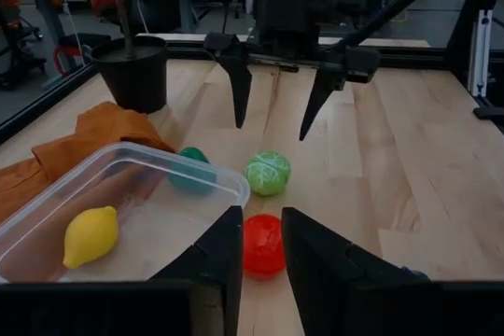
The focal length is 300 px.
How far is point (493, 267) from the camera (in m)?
0.271
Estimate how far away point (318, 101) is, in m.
0.310
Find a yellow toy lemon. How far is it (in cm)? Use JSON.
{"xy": [93, 229], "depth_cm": 27.1}
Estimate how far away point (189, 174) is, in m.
0.292
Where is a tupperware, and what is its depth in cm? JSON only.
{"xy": [119, 178], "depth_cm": 32.8}
